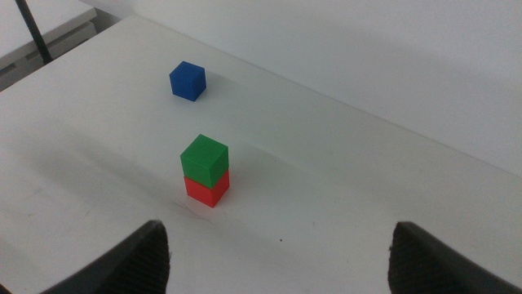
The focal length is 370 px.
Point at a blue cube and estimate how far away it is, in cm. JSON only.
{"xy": [188, 74], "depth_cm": 71.0}
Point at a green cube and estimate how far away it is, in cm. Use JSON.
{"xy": [204, 156], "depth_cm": 52.2}
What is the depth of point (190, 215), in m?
0.58
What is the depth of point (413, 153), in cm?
68.0
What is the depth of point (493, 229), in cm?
58.7
